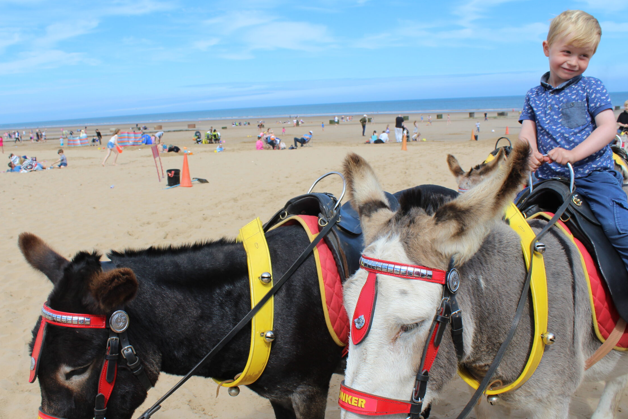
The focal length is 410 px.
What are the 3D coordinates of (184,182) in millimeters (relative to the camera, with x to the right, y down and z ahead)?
(-3980, -826, 12451)

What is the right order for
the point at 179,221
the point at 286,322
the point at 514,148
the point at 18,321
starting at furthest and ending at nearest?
the point at 179,221, the point at 18,321, the point at 286,322, the point at 514,148

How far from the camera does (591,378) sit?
244 centimetres

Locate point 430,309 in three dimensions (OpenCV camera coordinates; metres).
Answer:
(0.45, 0.39, 1.60)

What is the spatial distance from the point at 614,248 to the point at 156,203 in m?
10.0

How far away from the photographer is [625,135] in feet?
35.6

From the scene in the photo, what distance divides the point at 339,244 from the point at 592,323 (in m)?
1.38

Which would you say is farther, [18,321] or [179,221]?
[179,221]

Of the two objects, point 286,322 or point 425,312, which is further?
point 286,322

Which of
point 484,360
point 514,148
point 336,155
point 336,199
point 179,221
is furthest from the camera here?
point 336,155

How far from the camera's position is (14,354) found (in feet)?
14.7

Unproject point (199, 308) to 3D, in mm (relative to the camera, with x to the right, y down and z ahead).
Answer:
(-641, 557, 2280)

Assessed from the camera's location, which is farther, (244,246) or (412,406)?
(244,246)

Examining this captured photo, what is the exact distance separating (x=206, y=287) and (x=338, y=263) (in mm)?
792

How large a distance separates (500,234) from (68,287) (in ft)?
7.06

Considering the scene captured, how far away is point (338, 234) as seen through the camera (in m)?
2.58

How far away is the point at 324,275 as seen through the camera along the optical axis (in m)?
2.40

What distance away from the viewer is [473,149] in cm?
1902

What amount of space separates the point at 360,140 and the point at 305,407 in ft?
95.2

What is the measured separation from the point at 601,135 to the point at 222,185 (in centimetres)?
1112

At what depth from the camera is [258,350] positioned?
2.19m

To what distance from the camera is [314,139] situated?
33.2 m

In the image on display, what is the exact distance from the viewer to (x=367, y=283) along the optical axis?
1.65m
